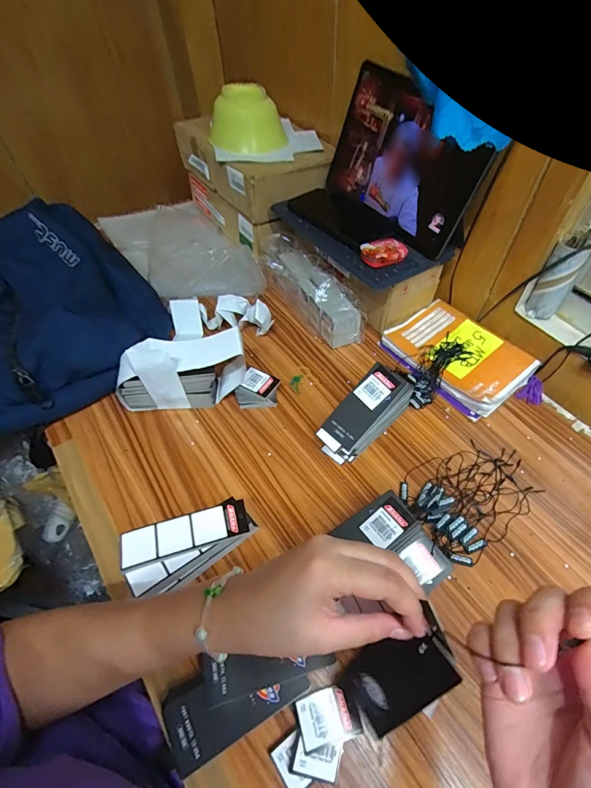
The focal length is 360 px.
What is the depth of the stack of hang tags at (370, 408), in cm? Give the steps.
Opposite edges: (401, 375), (329, 457)
Actual size ~ 13.7 cm
Size in pixels = sqrt((401 - 329)**2 + (457 - 375)**2) = 109 px
Distance from the camera = focal length * actual size / size in pixels = 360 * 13.7 / 109 = 45.2 cm
